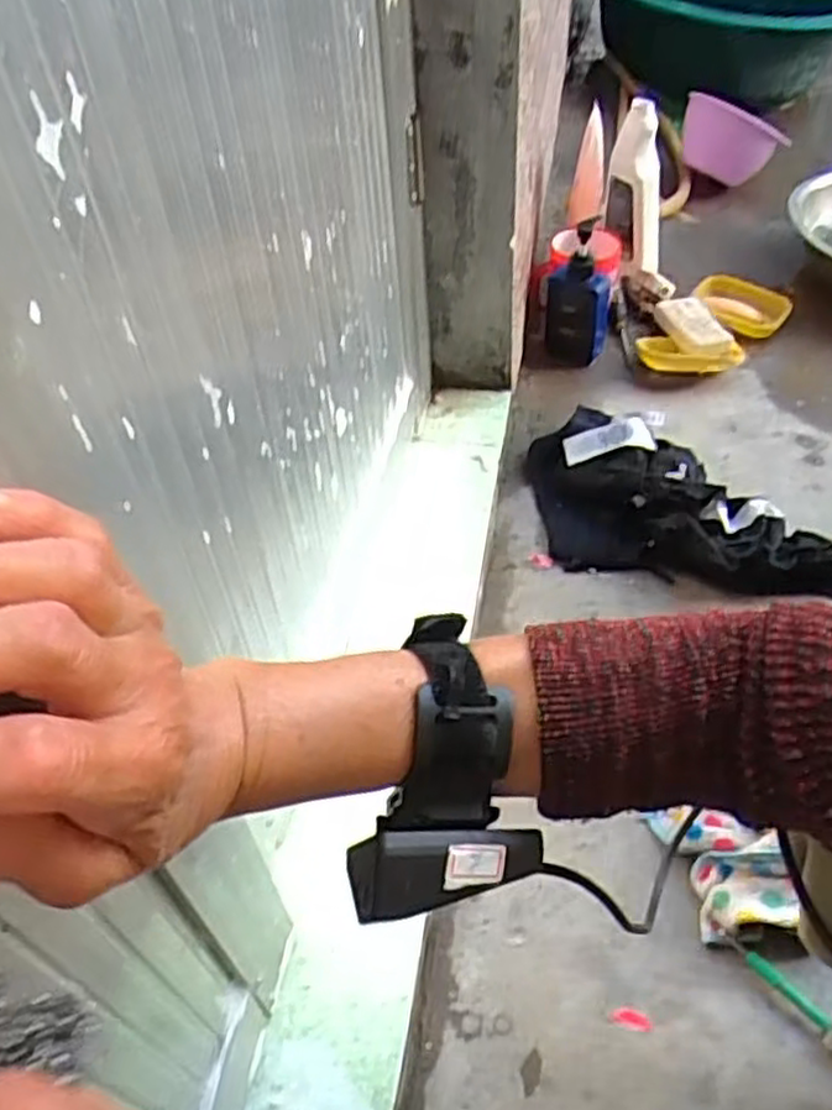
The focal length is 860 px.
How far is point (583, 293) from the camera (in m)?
0.965
